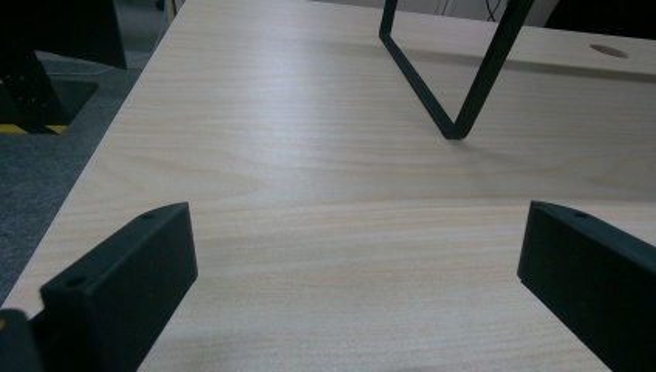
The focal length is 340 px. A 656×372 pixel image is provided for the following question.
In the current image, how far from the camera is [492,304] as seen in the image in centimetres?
15.5

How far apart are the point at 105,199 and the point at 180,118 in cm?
7.9

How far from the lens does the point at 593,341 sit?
0.237 ft

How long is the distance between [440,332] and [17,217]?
42.51 inches

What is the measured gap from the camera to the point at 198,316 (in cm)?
13.2

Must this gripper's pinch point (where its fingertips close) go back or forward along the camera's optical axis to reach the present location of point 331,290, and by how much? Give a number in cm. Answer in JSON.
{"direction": "forward", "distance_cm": 3.5}

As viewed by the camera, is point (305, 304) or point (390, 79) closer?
point (305, 304)

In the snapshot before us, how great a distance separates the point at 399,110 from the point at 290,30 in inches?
7.18

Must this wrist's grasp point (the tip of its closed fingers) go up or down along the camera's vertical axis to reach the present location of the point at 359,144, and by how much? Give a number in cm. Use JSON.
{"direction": "up", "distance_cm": 3.6}

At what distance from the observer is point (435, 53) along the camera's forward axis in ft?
1.292

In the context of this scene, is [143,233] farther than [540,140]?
No

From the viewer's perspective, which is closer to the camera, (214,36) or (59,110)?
(214,36)

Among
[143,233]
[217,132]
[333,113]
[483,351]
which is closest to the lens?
[143,233]

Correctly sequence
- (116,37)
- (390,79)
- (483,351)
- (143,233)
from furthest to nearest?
(116,37) > (390,79) > (483,351) > (143,233)

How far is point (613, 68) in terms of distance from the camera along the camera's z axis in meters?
0.457

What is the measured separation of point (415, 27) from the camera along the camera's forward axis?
45.9cm

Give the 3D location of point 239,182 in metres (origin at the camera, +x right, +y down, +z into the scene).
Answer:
(-0.050, -0.002, 0.190)

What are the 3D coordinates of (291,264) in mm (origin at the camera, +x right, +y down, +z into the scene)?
(-17, 36, 156)

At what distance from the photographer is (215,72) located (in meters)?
0.282

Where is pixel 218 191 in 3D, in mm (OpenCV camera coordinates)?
(-59, 3, 182)

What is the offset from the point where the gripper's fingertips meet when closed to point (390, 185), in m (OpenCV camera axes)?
(0.029, -0.008, 0.094)

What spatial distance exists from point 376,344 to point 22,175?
119.3 cm

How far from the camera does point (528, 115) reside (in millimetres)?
309

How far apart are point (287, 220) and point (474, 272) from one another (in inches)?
3.86

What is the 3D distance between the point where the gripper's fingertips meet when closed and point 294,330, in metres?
0.058

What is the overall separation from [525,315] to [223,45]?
321 millimetres

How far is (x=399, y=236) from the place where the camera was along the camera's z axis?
0.584ft
